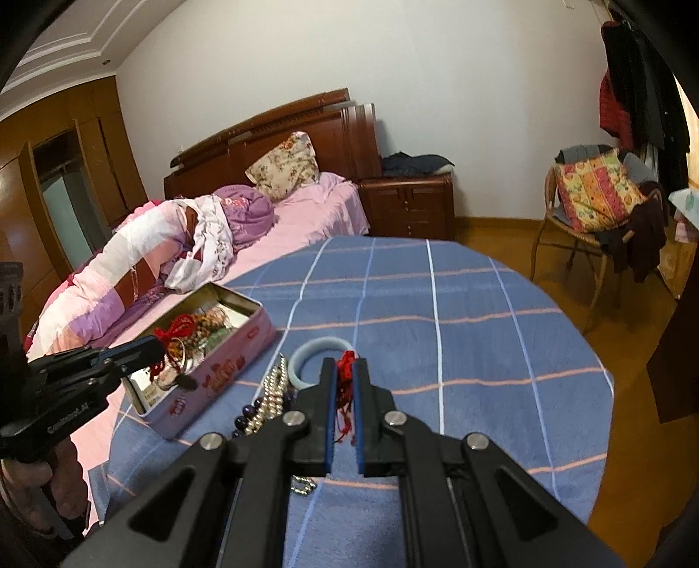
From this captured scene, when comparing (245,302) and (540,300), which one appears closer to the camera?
(540,300)

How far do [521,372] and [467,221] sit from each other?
1.773 m

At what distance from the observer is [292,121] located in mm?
1454

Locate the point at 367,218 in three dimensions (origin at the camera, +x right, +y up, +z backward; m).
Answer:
(0.154, 0.471, -1.524)

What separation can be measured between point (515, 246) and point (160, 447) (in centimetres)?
184.0

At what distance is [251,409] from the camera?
229 mm

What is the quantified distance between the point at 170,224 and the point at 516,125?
1.988 m

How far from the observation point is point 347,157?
1452 millimetres

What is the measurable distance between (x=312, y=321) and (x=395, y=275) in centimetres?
13.0

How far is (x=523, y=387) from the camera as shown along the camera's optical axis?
0.186m

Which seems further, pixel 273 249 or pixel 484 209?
pixel 484 209

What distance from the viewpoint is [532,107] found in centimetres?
104.3

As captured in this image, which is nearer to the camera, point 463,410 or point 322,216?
point 463,410

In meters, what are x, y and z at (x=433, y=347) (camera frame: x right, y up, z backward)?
(0.091, -0.048, -0.252)

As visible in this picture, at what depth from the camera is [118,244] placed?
670 mm

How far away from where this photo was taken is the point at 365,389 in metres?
0.095

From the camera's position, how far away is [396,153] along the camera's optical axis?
157.8 cm

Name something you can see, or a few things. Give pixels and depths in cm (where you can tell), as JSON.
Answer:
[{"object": "red string necklace", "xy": [344, 393]}, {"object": "tin", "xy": [227, 362], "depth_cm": 27.4}]
